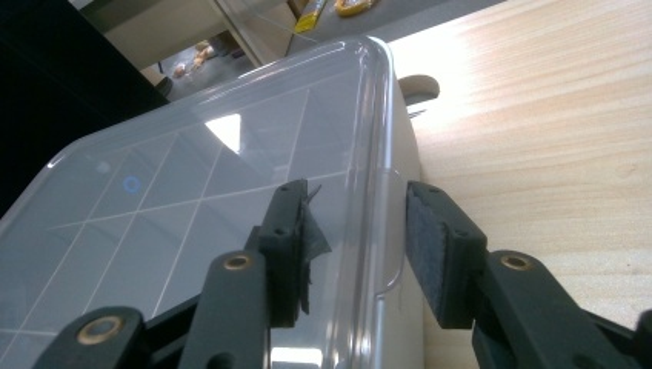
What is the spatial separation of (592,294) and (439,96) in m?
0.152

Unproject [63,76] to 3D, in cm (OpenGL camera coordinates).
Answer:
(-77.3, 31.9, -97.9)

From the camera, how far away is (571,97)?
0.631 ft

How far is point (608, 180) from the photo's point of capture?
6.30 inches

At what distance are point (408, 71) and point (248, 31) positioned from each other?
5.119ft

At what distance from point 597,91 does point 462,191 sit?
94 millimetres

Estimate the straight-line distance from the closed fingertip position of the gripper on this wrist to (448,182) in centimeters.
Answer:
10.8

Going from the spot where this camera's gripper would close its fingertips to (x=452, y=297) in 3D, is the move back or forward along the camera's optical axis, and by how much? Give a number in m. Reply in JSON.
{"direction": "back", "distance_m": 0.037}

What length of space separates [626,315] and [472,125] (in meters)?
0.124

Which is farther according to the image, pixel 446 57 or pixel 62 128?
pixel 62 128

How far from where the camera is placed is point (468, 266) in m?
0.074

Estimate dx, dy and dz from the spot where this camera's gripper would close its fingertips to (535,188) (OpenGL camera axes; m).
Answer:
(0.101, 0.004, -0.061)

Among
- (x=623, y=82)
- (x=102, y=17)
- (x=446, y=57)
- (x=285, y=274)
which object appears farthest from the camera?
(x=102, y=17)

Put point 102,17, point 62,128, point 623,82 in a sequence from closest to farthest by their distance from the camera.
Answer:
1. point 623,82
2. point 62,128
3. point 102,17

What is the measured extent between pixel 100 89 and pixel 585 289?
4.282 feet

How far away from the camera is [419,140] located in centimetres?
22.7

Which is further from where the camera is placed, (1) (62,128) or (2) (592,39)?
(1) (62,128)

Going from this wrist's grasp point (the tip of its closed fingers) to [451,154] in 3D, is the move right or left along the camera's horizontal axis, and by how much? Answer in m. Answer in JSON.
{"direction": "right", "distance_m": 0.070}

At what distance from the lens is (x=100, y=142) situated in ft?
0.993

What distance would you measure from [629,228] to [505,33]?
0.164 meters

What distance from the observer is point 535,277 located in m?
0.065

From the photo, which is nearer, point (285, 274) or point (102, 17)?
point (285, 274)

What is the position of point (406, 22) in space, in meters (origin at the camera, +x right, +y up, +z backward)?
(0.376, 0.748, -1.538)

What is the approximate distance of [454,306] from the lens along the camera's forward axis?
2.98 inches

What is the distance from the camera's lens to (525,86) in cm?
21.1

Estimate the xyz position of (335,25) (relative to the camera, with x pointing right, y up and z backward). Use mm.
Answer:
(58, 873, -1830)

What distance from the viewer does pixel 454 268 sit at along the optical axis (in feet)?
0.244
